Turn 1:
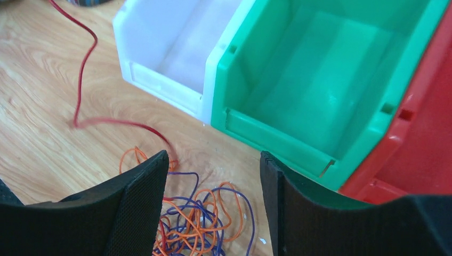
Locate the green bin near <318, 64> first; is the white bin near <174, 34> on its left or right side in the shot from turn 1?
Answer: Left
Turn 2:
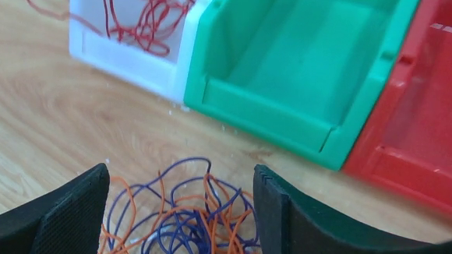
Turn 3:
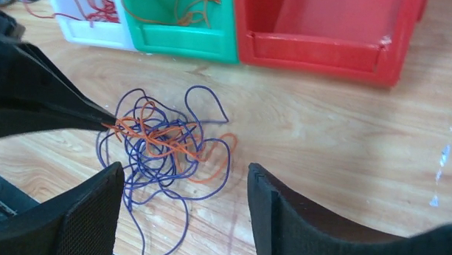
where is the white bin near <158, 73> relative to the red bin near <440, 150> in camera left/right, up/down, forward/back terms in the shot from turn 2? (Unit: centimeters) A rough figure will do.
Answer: Left by 20 centimeters, up by 6 centimeters, forward by 2 centimeters
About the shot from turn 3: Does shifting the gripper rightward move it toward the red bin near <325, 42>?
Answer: Yes
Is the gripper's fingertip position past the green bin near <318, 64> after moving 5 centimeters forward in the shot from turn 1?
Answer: No
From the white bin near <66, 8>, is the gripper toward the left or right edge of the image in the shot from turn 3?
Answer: Right
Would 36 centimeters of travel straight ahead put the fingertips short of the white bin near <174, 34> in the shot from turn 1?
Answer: No
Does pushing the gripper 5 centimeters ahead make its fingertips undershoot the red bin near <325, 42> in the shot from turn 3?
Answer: Yes
